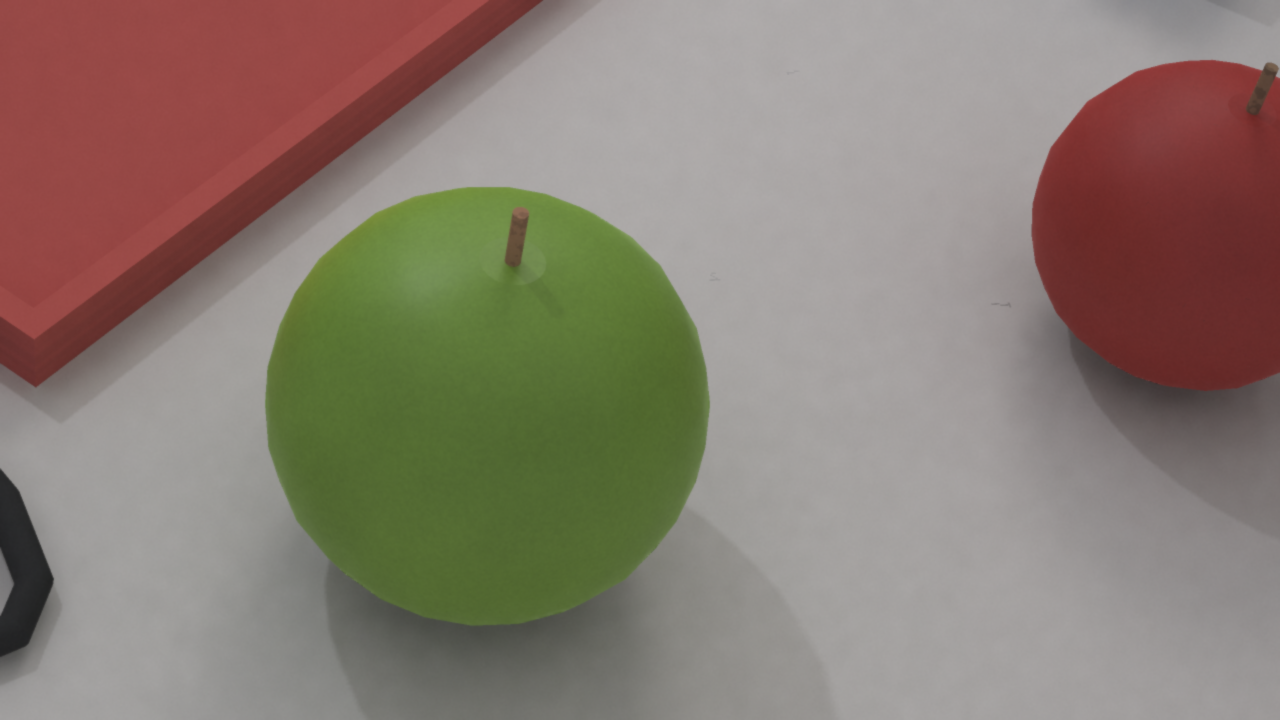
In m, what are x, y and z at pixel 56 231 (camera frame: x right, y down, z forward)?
(-0.106, -0.023, 0.444)

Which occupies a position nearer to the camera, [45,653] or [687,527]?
[45,653]

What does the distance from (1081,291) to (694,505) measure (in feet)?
0.267

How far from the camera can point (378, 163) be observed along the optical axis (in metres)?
0.475

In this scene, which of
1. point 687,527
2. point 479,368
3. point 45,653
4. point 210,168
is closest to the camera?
point 479,368

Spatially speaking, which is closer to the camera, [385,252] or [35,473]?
[385,252]

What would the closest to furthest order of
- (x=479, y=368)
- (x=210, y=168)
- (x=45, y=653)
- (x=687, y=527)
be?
(x=479, y=368)
(x=45, y=653)
(x=687, y=527)
(x=210, y=168)

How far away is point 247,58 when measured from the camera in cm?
48.5

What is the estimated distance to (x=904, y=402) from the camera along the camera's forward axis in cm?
45.3

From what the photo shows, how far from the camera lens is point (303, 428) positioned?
1.211ft

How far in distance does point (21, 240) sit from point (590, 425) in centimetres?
13.5

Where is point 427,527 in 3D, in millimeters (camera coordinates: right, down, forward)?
(-32, 25, 363)

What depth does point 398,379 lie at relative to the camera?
1.180 feet

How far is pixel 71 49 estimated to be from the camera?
18.83 inches

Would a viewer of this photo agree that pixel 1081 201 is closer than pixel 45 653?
No

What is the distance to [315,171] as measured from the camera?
469 millimetres

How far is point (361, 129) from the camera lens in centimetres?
47.6

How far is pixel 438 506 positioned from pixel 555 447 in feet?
0.064

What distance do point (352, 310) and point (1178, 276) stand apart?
151 millimetres

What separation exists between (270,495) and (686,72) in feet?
0.474

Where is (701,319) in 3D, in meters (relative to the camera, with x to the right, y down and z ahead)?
(0.012, -0.008, 0.460)

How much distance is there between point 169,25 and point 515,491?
0.172 m

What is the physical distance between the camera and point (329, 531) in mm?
374
